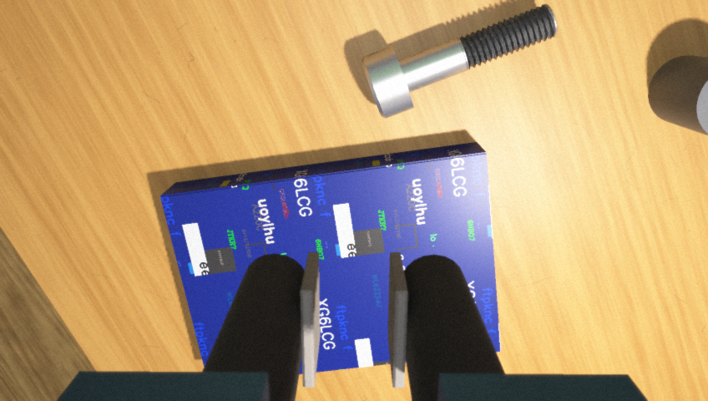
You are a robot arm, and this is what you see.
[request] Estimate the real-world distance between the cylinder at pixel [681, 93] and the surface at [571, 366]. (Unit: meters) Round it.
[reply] 0.21
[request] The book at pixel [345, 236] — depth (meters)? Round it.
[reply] 0.35
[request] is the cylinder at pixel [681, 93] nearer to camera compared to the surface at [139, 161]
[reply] Yes
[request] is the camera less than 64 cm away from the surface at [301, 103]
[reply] Yes
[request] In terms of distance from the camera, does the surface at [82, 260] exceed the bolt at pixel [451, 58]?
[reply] Yes
